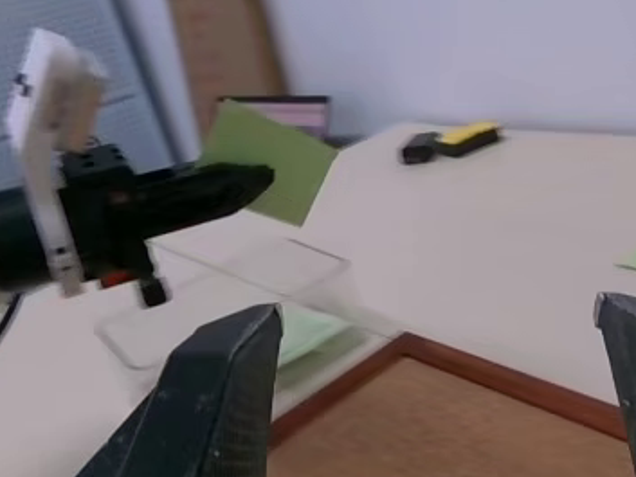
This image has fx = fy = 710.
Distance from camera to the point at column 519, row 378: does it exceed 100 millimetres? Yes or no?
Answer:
Yes.
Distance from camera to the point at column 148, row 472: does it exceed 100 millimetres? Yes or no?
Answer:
No.
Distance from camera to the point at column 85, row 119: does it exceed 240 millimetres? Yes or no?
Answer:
Yes.
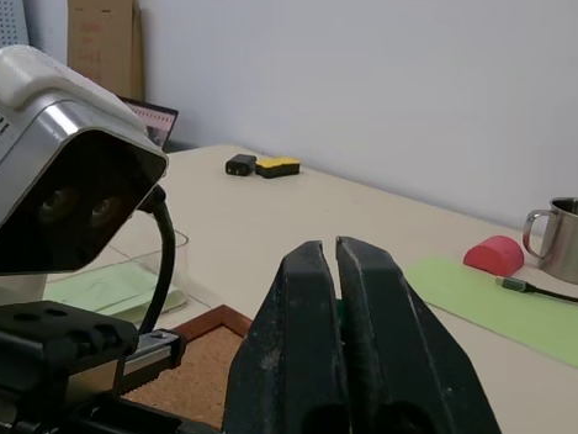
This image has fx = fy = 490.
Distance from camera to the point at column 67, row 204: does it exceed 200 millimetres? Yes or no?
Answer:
No.
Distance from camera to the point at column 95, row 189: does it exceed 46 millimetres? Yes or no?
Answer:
Yes.
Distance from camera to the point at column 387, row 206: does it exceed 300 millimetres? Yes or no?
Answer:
Yes.
